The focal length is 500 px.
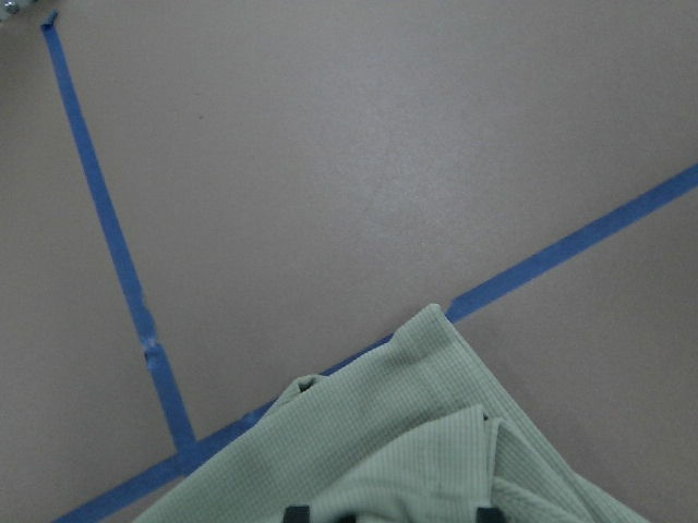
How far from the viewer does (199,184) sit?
11.46 inches

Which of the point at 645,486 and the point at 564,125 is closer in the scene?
the point at 645,486

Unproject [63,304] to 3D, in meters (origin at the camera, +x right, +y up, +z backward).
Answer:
(-0.153, -0.024, -0.270)

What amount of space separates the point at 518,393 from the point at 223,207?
0.179m

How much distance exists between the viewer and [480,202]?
256mm

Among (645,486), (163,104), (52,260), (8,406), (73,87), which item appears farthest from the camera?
(73,87)

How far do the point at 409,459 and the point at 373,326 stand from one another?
2.48 inches

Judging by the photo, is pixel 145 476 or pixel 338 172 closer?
pixel 145 476

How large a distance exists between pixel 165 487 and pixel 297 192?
0.514 feet

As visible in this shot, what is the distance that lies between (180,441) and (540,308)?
0.173 metres

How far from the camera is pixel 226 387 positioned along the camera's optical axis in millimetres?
234

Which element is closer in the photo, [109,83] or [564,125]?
[564,125]

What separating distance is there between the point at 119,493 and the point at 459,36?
305 mm

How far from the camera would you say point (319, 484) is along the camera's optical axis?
206mm

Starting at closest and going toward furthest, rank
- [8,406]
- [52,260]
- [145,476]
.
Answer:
[145,476]
[8,406]
[52,260]

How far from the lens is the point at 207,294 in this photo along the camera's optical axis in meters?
0.258

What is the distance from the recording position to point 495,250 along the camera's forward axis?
24.3cm

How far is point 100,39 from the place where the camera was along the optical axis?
1.199 ft

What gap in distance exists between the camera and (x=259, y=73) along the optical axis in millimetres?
323

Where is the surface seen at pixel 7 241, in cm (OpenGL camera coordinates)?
(-20.2, 1.1, -29.6)

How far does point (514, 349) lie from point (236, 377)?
127 millimetres

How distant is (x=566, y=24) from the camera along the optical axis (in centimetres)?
29.8

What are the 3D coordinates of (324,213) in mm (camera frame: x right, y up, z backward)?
(-14, 25, -268)
